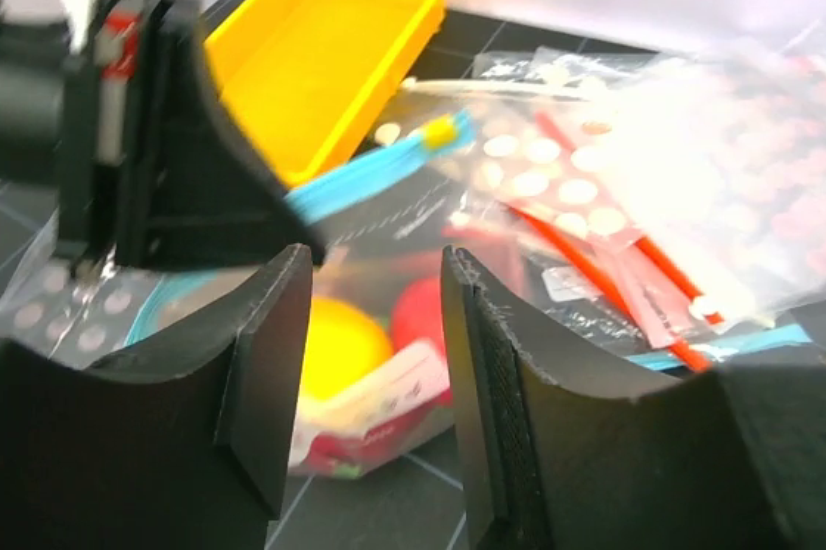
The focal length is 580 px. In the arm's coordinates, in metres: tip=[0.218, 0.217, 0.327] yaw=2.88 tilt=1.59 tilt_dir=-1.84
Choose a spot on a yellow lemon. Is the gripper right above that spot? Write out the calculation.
Yellow lemon: pixel (347, 344)
Spot straight below the gripper: (461, 530)
Error right in the image ≈ -0.044 m
Error up in the image ≈ 0.057 m
Image right, in the arm's axes = (cos(yaw), sin(yaw)) = (cos(2.88), sin(2.88)) = (-0.966, 0.259)
Image up, in the arm's axes = (-sin(yaw), cos(yaw)) = (-0.259, -0.966)
Move = error right × image right + error up × image up = -0.044 × (-0.966, 0.259) + 0.057 × (-0.259, -0.966) = (0.028, -0.066) m
New position = tip + move = (0.218, 0.217) + (0.028, -0.066) = (0.246, 0.151) m
Length of the move = √(0.028² + (-0.066)²) = 0.072 m
Lined up (within 0.02 m)? 0.072 ≥ 0.02, so no
